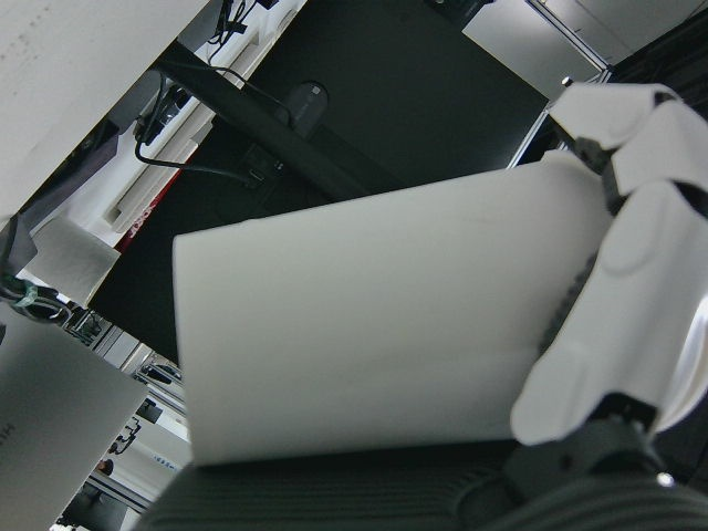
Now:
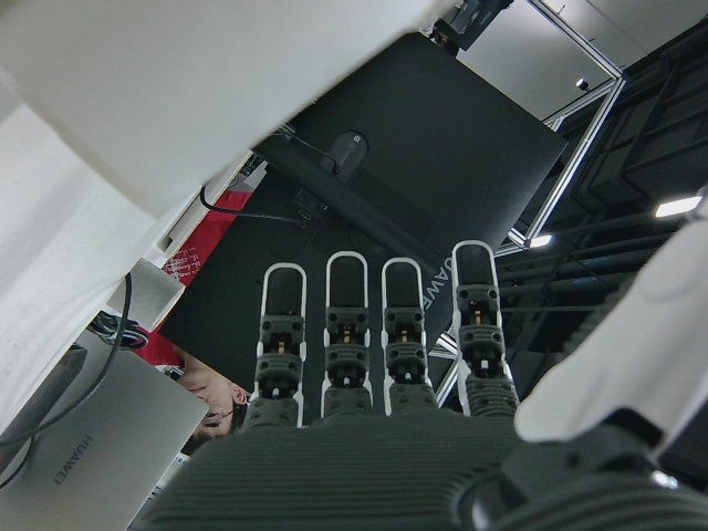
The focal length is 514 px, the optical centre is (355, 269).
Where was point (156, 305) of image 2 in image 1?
[90, 277]
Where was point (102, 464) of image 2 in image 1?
[24, 455]
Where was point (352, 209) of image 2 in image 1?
[305, 163]
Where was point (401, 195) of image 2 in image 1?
[365, 155]
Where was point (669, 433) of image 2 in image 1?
on the gripper
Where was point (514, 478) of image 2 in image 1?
on the gripper
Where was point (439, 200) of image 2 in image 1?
[409, 162]
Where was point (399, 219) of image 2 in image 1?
[364, 182]
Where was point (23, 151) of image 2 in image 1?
out of view
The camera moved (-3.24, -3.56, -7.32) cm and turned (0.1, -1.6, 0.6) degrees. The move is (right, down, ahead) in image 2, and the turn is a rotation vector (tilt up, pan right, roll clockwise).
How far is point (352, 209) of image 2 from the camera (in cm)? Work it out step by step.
Match in image 1: (305, 163)
Lens distortion: small
Corrected for the turn = (305, 163) rotated by (-0.1, 1.6, -0.6) degrees = (318, 165)
Parallax in y = 165 - 209 = -44 px
Pixels from centre = 165 - 269 = -104 px
Depth = (focal length · move down - pixels from centre · move ahead) / parallax = (514 · (-3.56) - (-104) · (-7.32)) / (-44) = (-1829.84 - 761.28) / (-44) = -2591.12 / (-44) = 58.9 cm
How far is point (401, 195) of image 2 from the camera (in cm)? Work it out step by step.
Match in image 1: (365, 155)
Lens distortion: small
Corrected for the turn = (365, 155) rotated by (-0.1, 1.6, -0.6) degrees = (378, 156)
Parallax in y = 156 - 195 = -39 px
Pixels from centre = 156 - 269 = -113 px
Depth = (focal length · move down - pixels from centre · move ahead) / parallax = (514 · (-3.56) - (-113) · (-7.32)) / (-39) = (-1829.84 - 827.16) / (-39) = -2657 / (-39) = 68.1 cm
